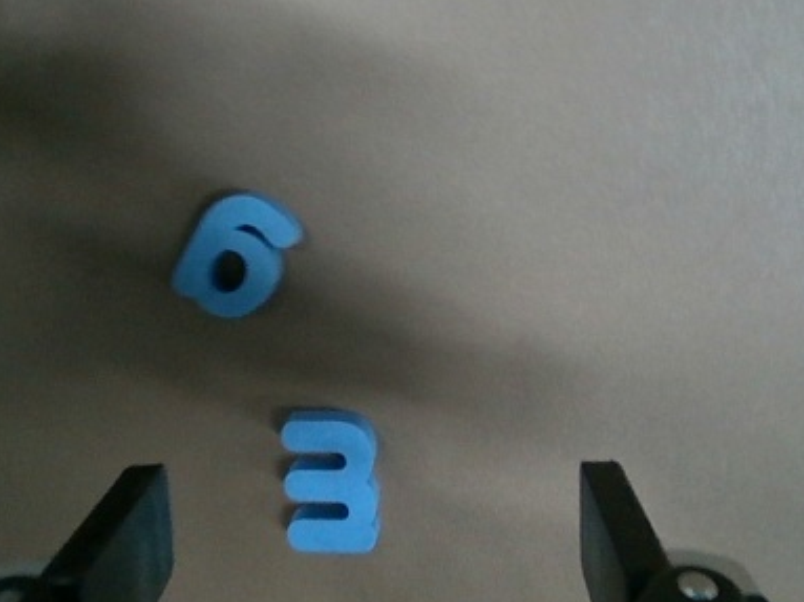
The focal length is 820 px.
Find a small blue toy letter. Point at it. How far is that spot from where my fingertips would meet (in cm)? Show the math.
Where the fingertips would meet: pixel (375, 483), depth ~ 16.4 cm
Small blue toy letter: pixel (328, 479), depth ~ 21.3 cm
Forward = object depth - fingertip depth = 21.3 - 16.4 = 4.9 cm
Right of the fingertips ~ -1.6 cm
Down from the fingertips ~ 1.7 cm
Total distance = sqrt(forward**2 + right**2 + down**2) = sqrt(4.9**2 + (-1.6)**2 + 1.7**2) = 5.4 cm
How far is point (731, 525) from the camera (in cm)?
20.8
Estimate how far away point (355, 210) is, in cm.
21.0
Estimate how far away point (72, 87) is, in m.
0.21
